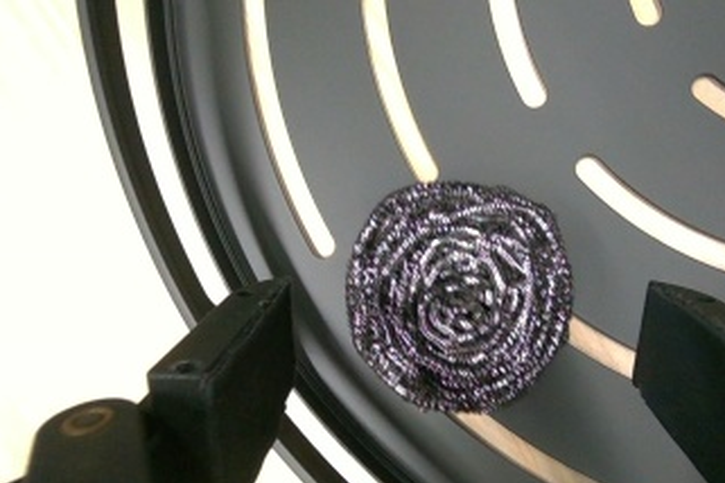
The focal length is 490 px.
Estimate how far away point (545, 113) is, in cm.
15.2
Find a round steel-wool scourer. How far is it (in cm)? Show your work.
Position in the image: (459, 269)
Edge pixels: (458, 183), (458, 409)
Apparent size = 409 - 183 = 226 px
Physical size ~ 5.6 cm
Depth = focal length * physical size / apparent size = 490 * 5.6 / 226 = 12.1 cm
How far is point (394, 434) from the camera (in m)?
0.16
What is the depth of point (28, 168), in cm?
17.5
